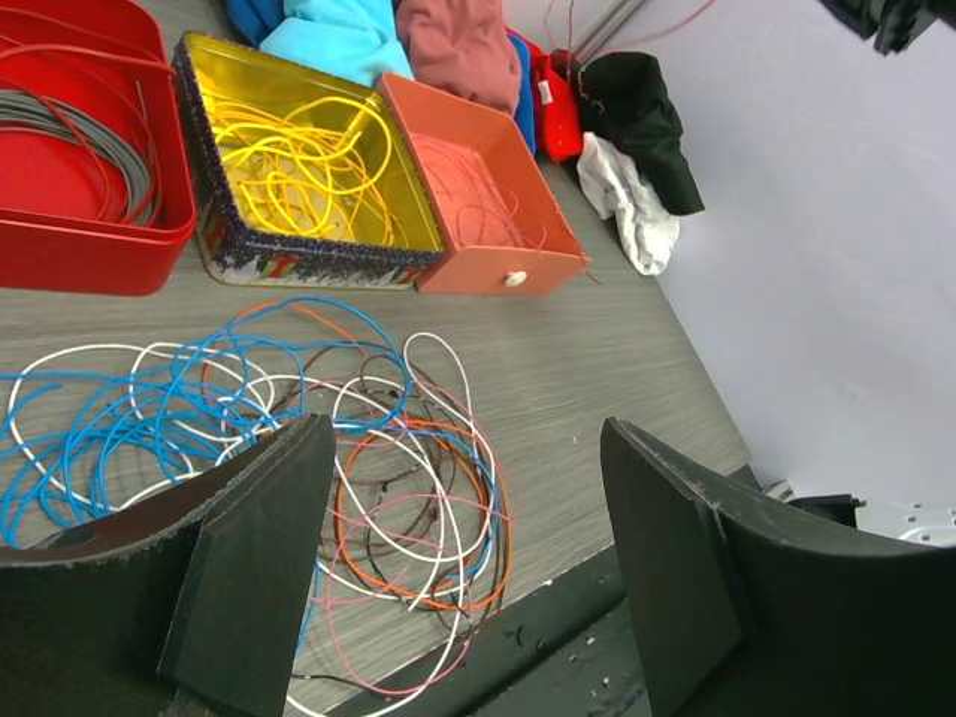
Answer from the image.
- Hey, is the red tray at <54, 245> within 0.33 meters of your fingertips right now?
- Yep
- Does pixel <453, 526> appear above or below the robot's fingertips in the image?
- Below
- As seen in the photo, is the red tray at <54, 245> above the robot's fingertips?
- Yep
